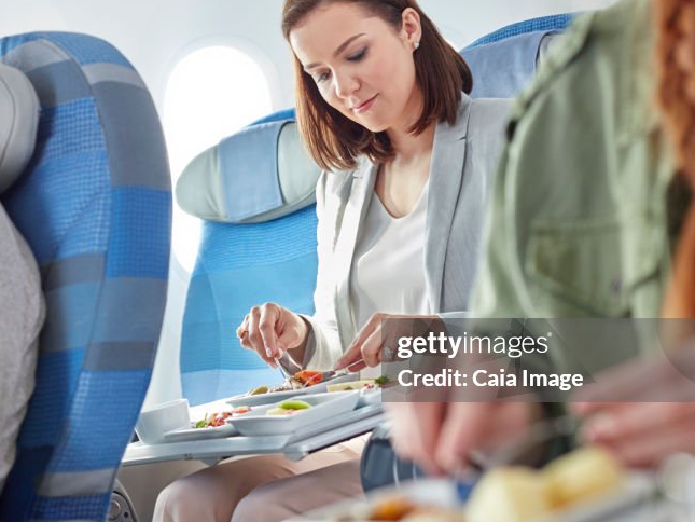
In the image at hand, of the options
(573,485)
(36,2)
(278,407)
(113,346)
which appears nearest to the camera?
(573,485)

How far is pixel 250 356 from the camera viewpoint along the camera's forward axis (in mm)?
2761

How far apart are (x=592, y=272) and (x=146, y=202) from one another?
0.76m

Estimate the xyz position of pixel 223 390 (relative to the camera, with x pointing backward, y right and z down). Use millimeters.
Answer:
(-2832, -307, 322)

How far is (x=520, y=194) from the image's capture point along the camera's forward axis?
0.81 m

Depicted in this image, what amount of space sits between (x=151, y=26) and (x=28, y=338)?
2.95 metres

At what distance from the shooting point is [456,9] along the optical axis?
4899 millimetres

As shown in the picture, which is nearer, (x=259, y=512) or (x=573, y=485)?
(x=573, y=485)

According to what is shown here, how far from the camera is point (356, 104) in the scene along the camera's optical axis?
2113 mm

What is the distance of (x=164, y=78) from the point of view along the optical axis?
415 cm

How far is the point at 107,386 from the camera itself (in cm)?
136

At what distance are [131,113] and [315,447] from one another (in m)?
0.53

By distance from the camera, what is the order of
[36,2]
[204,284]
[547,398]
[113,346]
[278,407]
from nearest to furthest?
[547,398] < [113,346] < [278,407] < [204,284] < [36,2]

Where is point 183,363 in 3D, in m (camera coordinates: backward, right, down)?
(-2.88, -0.41, 0.26)

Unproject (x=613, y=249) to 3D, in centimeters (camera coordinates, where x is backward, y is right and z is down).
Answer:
(-76, 17, -1)

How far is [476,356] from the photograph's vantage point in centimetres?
78

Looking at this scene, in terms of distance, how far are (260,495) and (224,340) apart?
1.10 m

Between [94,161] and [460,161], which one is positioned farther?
[460,161]

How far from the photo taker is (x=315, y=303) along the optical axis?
2.45 m

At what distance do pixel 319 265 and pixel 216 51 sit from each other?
80.8 inches

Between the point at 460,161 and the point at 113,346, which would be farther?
the point at 460,161

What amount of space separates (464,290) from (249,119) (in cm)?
254

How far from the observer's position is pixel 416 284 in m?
2.04
